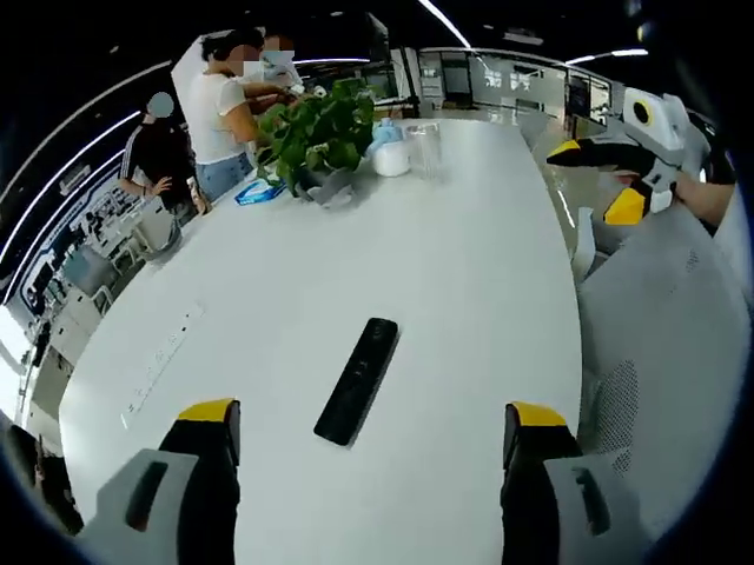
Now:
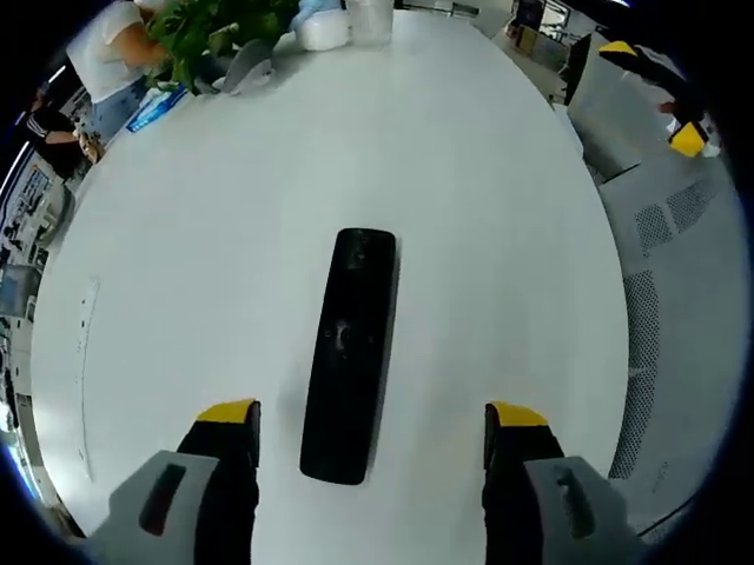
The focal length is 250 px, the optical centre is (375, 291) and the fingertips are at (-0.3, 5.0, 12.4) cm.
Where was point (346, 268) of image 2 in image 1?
[372, 337]
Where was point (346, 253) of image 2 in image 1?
[373, 330]
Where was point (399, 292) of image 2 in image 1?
[392, 361]
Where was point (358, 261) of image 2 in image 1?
[377, 336]
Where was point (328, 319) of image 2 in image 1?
[352, 359]
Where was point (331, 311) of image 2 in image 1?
[355, 355]
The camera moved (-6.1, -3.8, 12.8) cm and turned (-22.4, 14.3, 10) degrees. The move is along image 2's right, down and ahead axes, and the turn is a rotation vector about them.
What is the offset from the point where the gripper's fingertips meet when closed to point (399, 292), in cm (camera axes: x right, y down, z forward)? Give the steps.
In image 1: (392, 361)
Lens distortion: small
Corrected for the turn = (392, 361) rotated by (22.4, -14.3, -10) degrees = (332, 263)
Shift in x = 332 - 399 = -67 px
Pixels from centre = 332 - 375 = -43 px
Depth = (focal length * move right - pixels from centre * move ahead) / shift = (250 * (-6.1) - (-43) * 12.8) / (-67) = (-1525 - (-550.4)) / (-67) = -974.6 / (-67) = 14.5 cm
Right of the camera = (x - centre x) * depth / focal length = (399 - 375) * 14.5 / 250 = 1.4 cm
Down from the camera = (y - centre y) * depth / focal length = (292 - 291) * 14.5 / 250 = 0.1 cm
Offset = (right, down, depth) - fingertips = (1.4, 0.1, 14.5) - (-0.3, 5.0, 12.4) = (1.7, -4.9, 2.1) cm
Between the fingers? no
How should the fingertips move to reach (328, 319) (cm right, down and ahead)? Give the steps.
In image 1: (352, 359)
Lens distortion: small
Corrected for the turn = (352, 359) rotated by (22.4, -14.3, -10) degrees = (292, 269)
Shift in y = 269 - 319 = -50 px
Pixels from centre = 269 - 291 = -22 px
Depth = (focal length * move down - pixels from centre * move ahead) / shift = (250 * (-3.8) - (-22) * 12.8) / (-50) = (-950 - (-281.6)) / (-50) = -668.4 / (-50) = 13.4 cm
Right of the camera = (x - centre x) * depth / focal length = (328 - 375) * 13.4 / 250 = -2.5 cm
Down from the camera = (y - centre y) * depth / focal length = (319 - 291) * 13.4 / 250 = 1.5 cm
Offset = (right, down, depth) - fingertips = (-2.5, 1.5, 13.4) - (-0.3, 5.0, 12.4) = (-2.2, -3.5, 1.0) cm
Between the fingers? no
